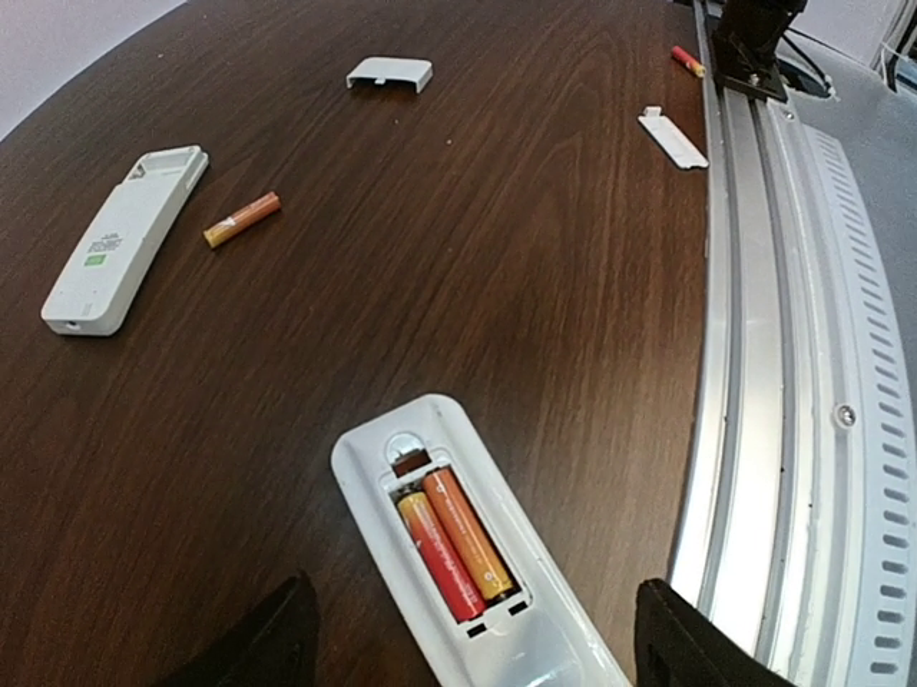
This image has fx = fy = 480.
To land the fingertips on the white remote at (93, 292), translate the gripper 0.189 m to the left, 0.039 m up and 0.118 m forward.
Counting only the direction the gripper points, the battery at (466, 604) is ahead of the jaw tips by 0.023 m.
